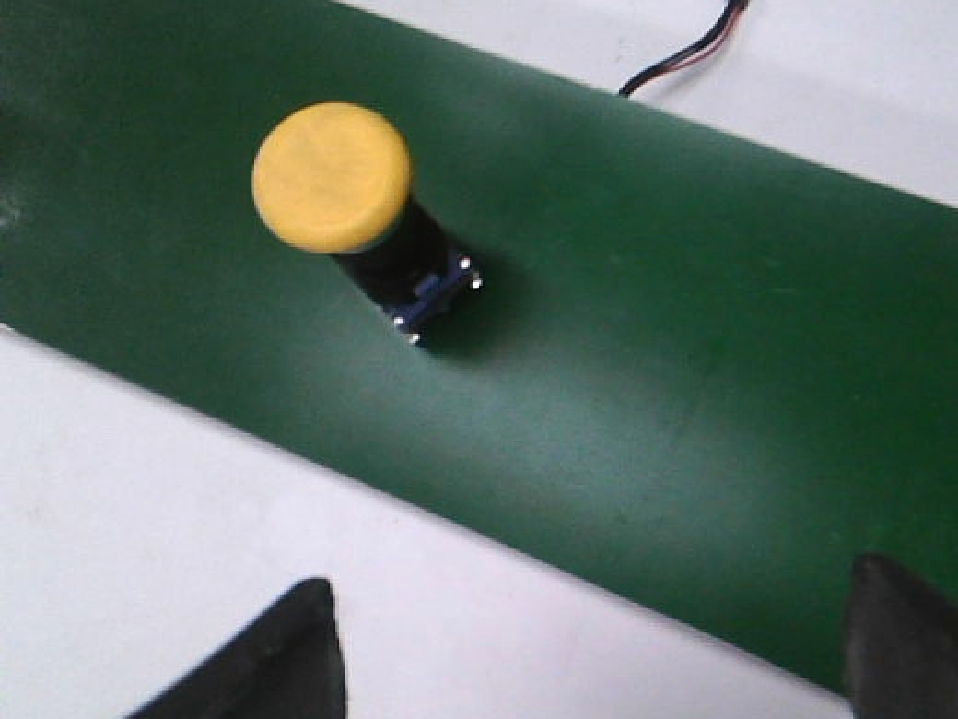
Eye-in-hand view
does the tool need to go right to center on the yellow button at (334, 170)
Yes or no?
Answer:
No.
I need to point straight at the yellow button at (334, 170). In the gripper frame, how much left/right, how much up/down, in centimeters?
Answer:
5.5 centimeters left / 4.7 centimeters up.
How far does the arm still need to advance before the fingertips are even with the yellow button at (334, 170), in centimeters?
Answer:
10.2 centimeters.
